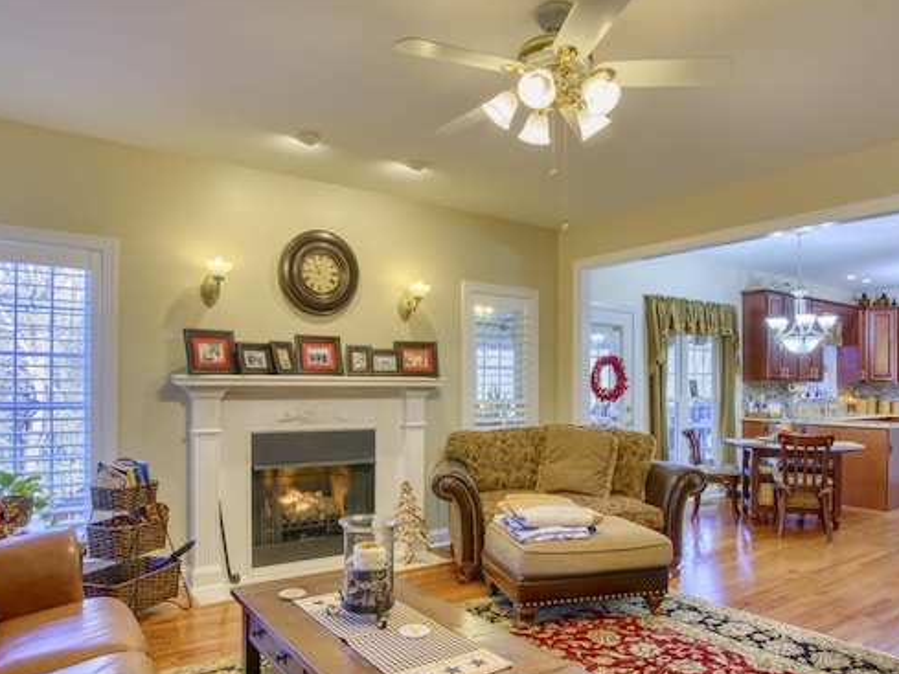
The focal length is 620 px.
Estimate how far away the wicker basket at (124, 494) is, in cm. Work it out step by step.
Opposite edges: (90, 499), (157, 494)
Physical size ≈ 35.0 cm
Apparent size = sqrt((157 - 90)^2 + (499 - 494)^2) = 67 px
Distance from the camera = focal length * physical size / apparent size = 620 * 35.0 / 67 = 323.9 cm
